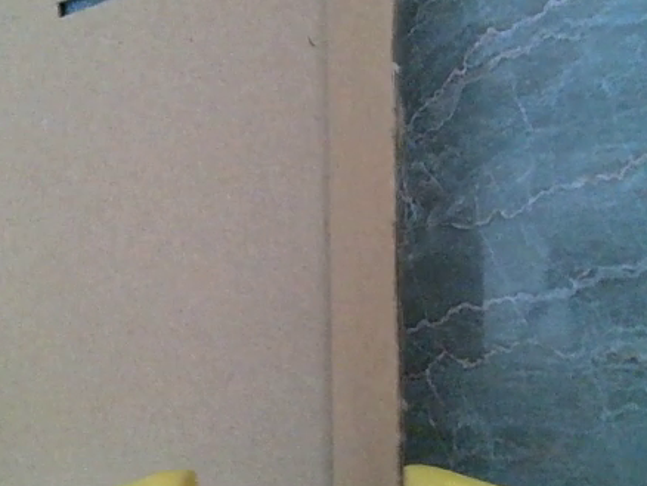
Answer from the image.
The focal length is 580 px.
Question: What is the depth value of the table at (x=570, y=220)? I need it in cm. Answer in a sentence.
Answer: The distance between the lens and the table at (x=570, y=220) is 11.1 cm.

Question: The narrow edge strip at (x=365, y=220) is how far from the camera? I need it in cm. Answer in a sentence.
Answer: From the viewpoint of this photo, the narrow edge strip at (x=365, y=220) is 12.6 cm away.

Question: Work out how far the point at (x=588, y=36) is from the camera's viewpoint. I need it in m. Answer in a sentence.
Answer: The camera is separated from the point at (x=588, y=36) by 0.111 m.

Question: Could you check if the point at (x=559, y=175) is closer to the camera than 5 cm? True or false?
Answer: False.

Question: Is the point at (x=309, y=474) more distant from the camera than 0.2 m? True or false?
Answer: False.

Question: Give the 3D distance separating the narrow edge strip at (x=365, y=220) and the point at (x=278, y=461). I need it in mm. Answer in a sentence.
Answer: The 3D distance between the narrow edge strip at (x=365, y=220) and the point at (x=278, y=461) comes to 60 mm.

